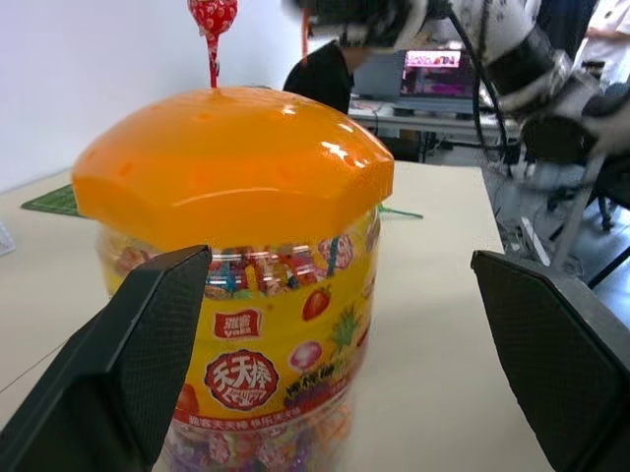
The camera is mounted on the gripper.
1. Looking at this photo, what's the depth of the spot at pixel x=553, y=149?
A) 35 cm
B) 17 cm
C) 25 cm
A) 35 cm
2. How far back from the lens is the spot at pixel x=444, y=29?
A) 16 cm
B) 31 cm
B) 31 cm
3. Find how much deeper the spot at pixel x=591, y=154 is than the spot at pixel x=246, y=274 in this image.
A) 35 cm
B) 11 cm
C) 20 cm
C) 20 cm
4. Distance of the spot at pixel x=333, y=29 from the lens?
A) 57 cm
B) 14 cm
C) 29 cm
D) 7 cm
C) 29 cm
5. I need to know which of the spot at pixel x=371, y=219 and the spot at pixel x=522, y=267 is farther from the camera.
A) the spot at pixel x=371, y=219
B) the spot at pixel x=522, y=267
A) the spot at pixel x=371, y=219
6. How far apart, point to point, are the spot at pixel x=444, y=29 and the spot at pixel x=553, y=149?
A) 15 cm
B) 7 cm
A) 15 cm
